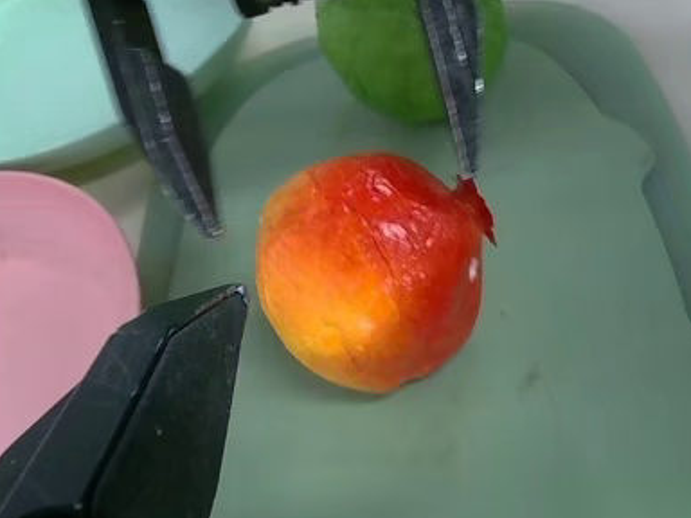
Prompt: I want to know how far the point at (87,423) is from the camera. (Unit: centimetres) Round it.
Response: 7 cm

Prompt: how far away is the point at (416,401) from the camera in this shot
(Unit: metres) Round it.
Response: 0.22 m

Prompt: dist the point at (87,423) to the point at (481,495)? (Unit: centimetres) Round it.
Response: 15 cm

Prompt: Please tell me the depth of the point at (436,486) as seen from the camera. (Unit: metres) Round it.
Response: 0.20 m

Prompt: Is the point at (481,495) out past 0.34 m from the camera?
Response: no

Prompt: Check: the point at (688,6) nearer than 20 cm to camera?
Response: no

